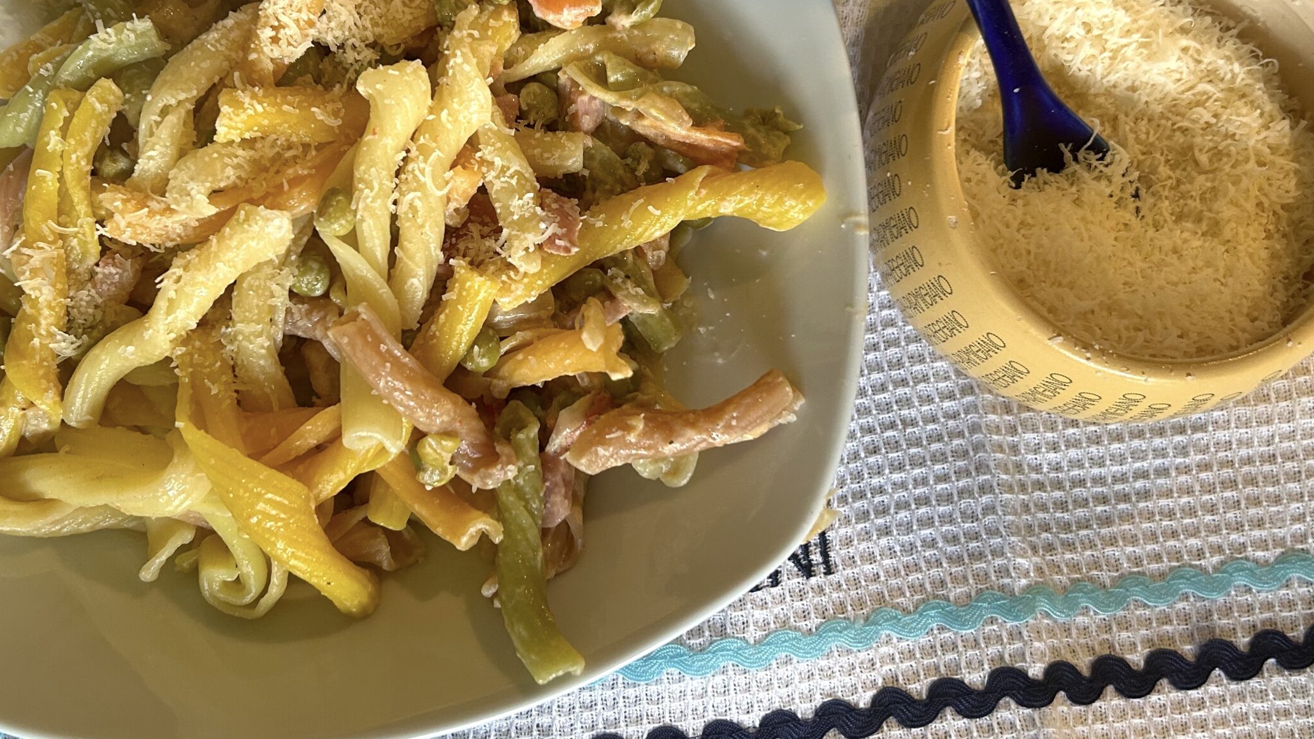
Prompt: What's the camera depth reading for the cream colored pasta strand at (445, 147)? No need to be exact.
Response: 219 mm

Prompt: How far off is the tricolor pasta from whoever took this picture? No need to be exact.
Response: 218 mm

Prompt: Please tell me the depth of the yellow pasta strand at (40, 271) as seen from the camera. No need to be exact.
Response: 220 mm

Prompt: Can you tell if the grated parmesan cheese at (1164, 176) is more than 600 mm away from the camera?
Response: no

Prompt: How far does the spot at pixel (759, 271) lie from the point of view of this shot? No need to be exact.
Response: 244 mm

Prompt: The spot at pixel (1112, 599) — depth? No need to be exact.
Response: 270 mm

